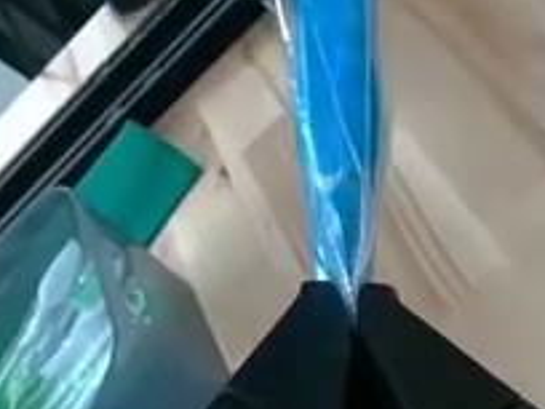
real distance point (102, 108) to point (255, 215): 19.9 cm
closest between point (196, 215) and point (479, 356): point (479, 356)
point (161, 38) observed depth: 58.6 cm
true distance point (479, 356) to point (161, 38): 34.9 cm
point (204, 164) depth value: 50.2 cm
camera range gap point (102, 108) over point (255, 215): 15.0 cm
distance between point (196, 215) and point (204, 164): 3.4 cm
